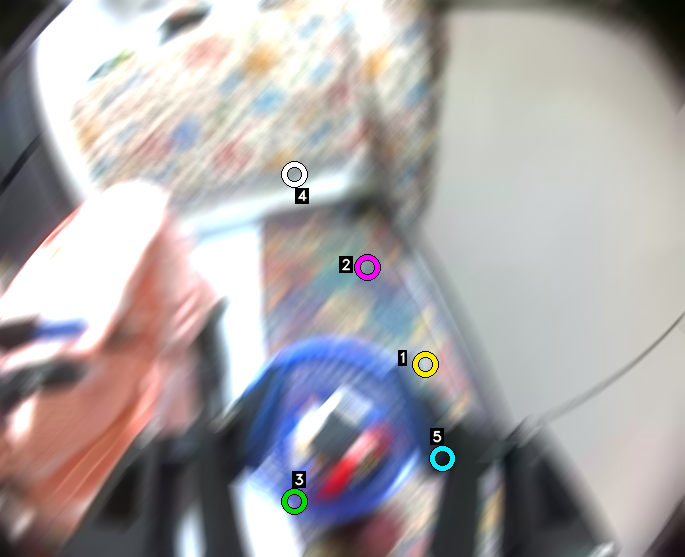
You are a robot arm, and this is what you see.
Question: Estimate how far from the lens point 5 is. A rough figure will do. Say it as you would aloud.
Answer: Sixty-one millimetres.

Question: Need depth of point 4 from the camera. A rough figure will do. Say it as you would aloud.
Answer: Seven hundred eighty-four millimetres.

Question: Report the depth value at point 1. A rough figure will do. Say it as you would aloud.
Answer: Five hundred ninety-six millimetres.

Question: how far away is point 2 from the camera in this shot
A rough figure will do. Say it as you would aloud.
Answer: Eight hundred eight millimetres.

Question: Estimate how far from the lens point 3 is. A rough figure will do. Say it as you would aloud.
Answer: Two hundred sixty-eight millimetres.

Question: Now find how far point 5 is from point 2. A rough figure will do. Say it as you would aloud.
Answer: Seven hundred sixty-two millimetres.

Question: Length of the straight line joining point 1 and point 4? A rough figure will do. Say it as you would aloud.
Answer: Six hundred eighty-eight millimetres.

